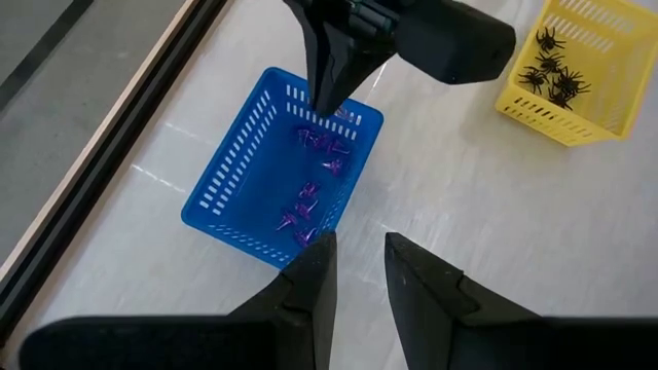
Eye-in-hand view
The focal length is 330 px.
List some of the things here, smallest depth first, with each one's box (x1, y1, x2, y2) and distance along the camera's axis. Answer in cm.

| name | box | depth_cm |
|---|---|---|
| purple plastic toy | [295, 228, 317, 248] | 30.8 |
| purple plastic toy | [276, 210, 297, 231] | 31.4 |
| purple plastic toy | [295, 200, 318, 220] | 31.7 |
| purple plastic toy | [298, 182, 320, 198] | 32.2 |
| blue plastic basket | [182, 68, 383, 268] | 32.5 |
| purple plastic toy | [322, 159, 342, 176] | 32.8 |
| purple plastic toy | [327, 139, 350, 155] | 33.3 |
| purple plastic toy | [297, 128, 314, 147] | 33.3 |
| purple plastic toy | [310, 134, 331, 150] | 33.4 |
| black plastic spider | [549, 88, 574, 111] | 35.4 |
| yellow plastic basket | [496, 0, 658, 146] | 35.5 |
| black plastic spider | [553, 67, 591, 98] | 35.9 |
| black plastic spider | [519, 67, 548, 95] | 36.1 |
| black plastic spider | [536, 52, 563, 73] | 36.5 |
| black plastic spider | [536, 27, 565, 52] | 37.2 |

